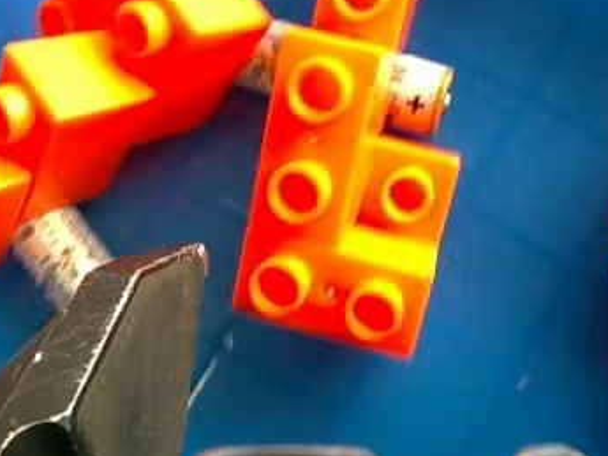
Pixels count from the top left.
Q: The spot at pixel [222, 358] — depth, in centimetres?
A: 13.6 centimetres from the camera.
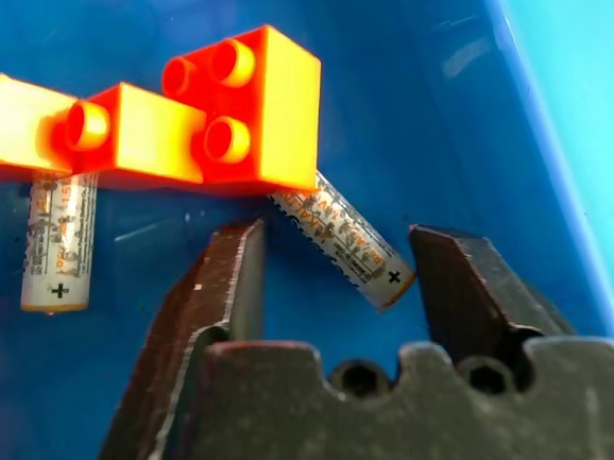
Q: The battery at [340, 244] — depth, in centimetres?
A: 10.4 centimetres from the camera.
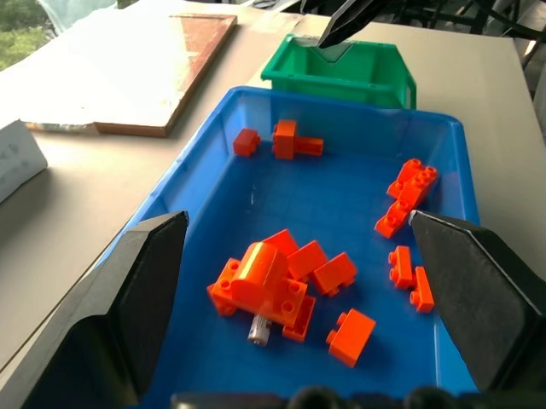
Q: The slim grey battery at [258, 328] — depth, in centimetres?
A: 22.2 centimetres from the camera.
